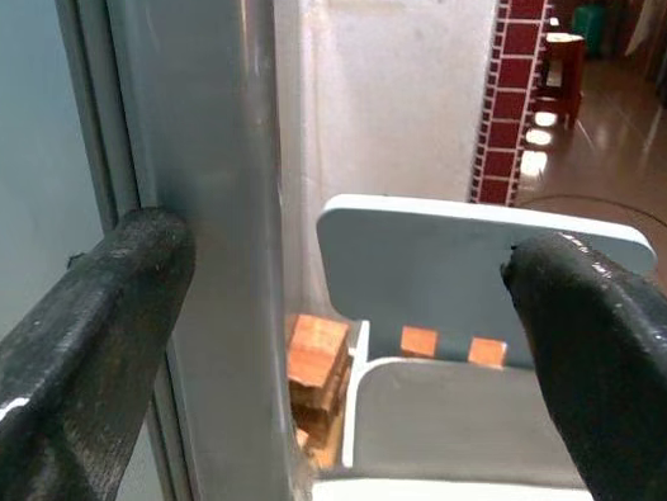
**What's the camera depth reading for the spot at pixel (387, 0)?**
~0.794 m

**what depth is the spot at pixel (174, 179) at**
~0.097 m

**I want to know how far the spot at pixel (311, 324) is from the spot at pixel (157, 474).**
~0.923 m

